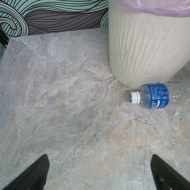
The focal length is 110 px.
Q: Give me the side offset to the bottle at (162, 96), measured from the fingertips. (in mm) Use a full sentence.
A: Laterally, the bottle at (162, 96) lies away from the gripper tips by 157 mm right.
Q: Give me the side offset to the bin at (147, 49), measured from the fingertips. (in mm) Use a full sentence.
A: Laterally, the bin at (147, 49) lies away from the gripper tips by 96 mm right.
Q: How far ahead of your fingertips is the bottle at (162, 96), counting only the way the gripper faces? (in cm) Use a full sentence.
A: Measured along the approach axis, the fingertips are short of the bottle at (162, 96) by 17.4 cm.
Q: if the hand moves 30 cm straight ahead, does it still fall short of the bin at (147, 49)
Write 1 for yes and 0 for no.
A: 0
